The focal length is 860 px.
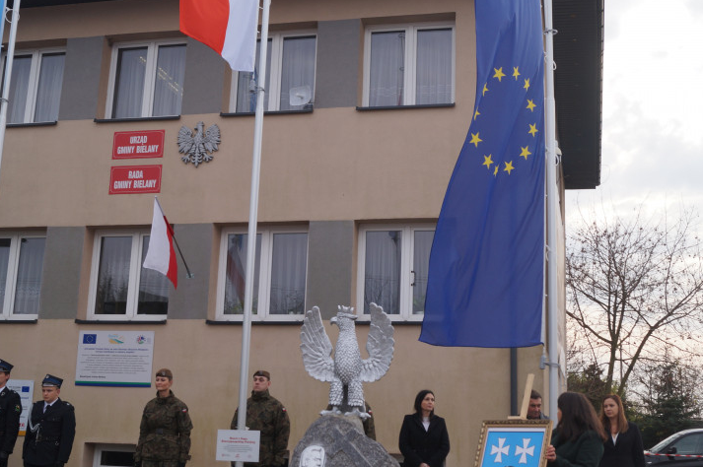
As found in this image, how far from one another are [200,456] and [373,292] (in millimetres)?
3331

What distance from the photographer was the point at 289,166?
1259cm

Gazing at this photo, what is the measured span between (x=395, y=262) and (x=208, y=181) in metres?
3.11

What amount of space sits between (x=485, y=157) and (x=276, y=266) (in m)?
5.49

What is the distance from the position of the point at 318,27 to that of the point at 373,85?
4.02 ft

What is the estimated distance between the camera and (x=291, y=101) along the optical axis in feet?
43.3

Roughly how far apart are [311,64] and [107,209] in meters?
3.84

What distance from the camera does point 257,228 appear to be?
13.0 metres

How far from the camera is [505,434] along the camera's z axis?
6.47 metres

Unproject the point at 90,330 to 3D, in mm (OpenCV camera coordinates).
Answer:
(-3880, 1444, 12870)

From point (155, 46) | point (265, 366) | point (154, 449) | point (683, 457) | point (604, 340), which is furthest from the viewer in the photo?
point (604, 340)

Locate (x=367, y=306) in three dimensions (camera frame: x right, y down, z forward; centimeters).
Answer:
(23, 104, 1215)

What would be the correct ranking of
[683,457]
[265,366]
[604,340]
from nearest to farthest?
[265,366]
[683,457]
[604,340]

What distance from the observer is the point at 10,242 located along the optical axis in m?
14.0

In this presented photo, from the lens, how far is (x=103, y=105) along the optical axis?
1392 cm

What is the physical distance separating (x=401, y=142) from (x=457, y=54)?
60.7 inches

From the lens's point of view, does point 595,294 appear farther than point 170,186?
Yes

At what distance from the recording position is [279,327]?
12152mm

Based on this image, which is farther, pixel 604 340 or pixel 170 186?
pixel 604 340

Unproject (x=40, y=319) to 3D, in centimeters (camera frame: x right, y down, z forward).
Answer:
(-470, 131, 1315)

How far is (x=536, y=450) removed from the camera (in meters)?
6.11

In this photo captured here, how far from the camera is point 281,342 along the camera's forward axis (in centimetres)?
1206

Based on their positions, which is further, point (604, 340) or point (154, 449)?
point (604, 340)
